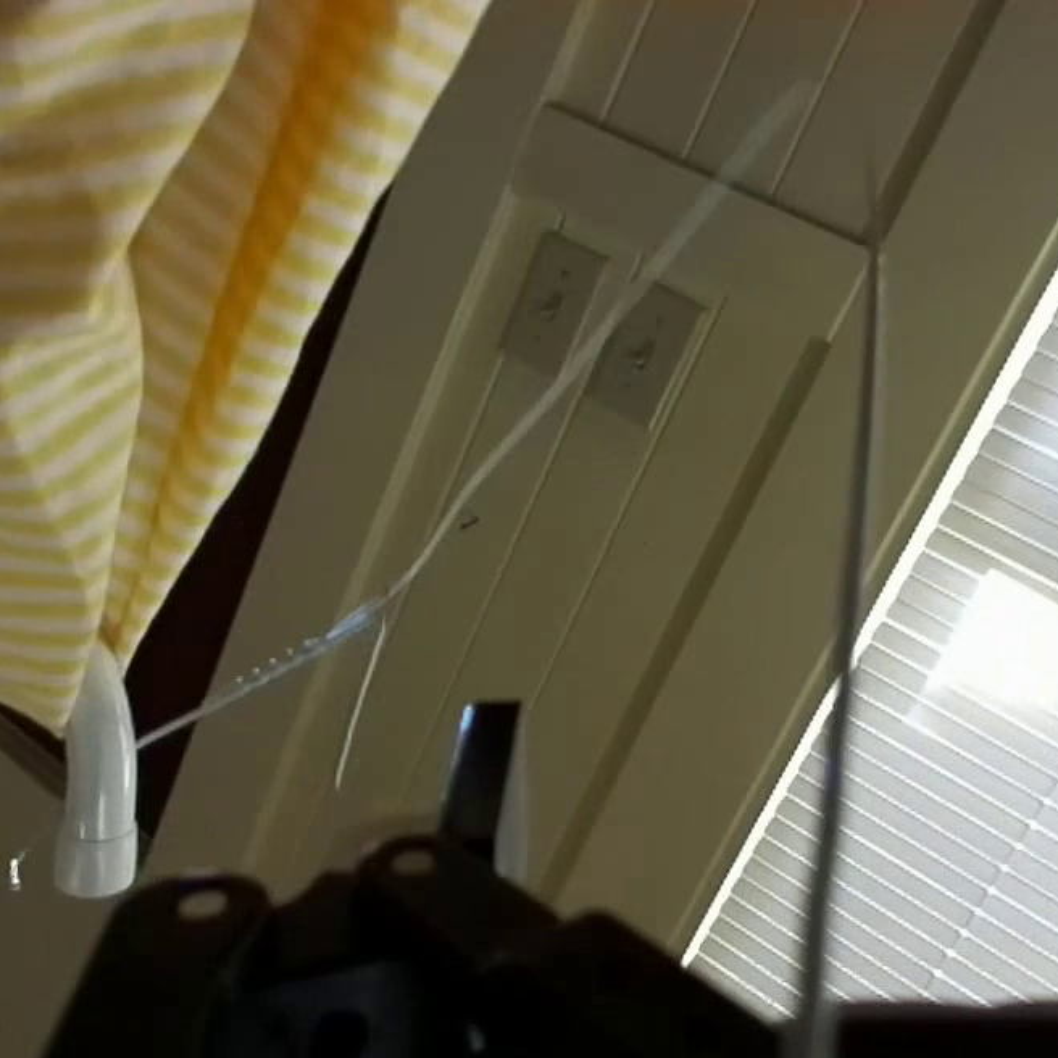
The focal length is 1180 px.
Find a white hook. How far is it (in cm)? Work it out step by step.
Position in the image: (91, 810)
Edge pixels: (92, 898), (115, 661)
Apparent size = √((115 - 92)² + (898 - 661)²) = 238 px
True size ≈ 6.0 cm
Distance from the camera = focal length · true size / apparent size = 1180 · 6.0 / 238 = 29.7 cm
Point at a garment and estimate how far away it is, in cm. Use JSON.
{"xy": [137, 294], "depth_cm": 24.1}
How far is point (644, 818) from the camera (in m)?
1.03
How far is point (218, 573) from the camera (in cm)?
119.7
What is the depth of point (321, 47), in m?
0.22
